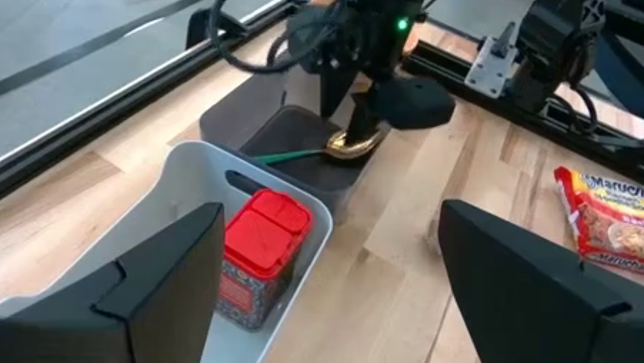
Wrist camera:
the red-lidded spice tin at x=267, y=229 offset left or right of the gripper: left 3 cm
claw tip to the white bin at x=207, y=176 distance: 29 cm
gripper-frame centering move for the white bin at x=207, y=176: left 8 cm and down 11 cm
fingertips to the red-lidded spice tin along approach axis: 18 cm
